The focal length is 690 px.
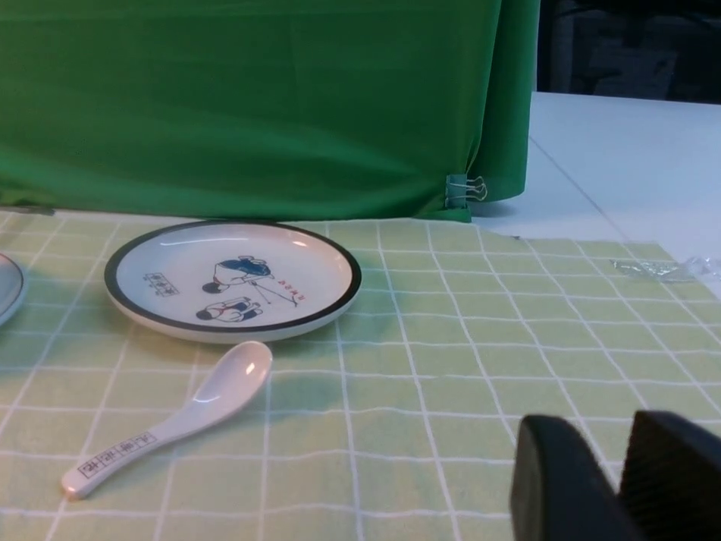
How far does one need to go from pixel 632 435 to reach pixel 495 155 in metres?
0.625

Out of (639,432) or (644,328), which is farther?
(644,328)

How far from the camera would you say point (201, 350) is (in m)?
0.460

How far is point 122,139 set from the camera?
64.0 centimetres

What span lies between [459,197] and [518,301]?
6.40 inches

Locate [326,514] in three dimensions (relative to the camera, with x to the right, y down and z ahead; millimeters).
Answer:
(-17, 120, 336)

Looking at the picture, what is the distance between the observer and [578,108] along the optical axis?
129.3 cm

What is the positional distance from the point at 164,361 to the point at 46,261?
182 mm

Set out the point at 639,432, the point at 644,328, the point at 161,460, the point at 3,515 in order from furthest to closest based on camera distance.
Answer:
the point at 644,328 > the point at 161,460 > the point at 3,515 > the point at 639,432

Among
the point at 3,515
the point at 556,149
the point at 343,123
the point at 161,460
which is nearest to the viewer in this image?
the point at 3,515

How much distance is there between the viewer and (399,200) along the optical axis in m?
0.682

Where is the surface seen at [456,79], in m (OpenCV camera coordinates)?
(0.087, -0.175, 0.635)

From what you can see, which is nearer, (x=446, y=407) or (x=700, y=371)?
(x=446, y=407)

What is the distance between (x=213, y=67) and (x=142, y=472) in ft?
1.275

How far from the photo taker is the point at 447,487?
1.181 ft

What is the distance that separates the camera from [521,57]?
2.175 ft

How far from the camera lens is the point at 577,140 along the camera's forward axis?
3.497ft

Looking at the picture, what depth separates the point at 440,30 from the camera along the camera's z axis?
2.011ft

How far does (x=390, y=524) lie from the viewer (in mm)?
333

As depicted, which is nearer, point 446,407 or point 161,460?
point 161,460

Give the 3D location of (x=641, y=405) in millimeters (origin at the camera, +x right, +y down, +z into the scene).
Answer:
(179, 87, 443)

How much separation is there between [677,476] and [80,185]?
2.112 feet

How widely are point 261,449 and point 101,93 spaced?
1.303 ft
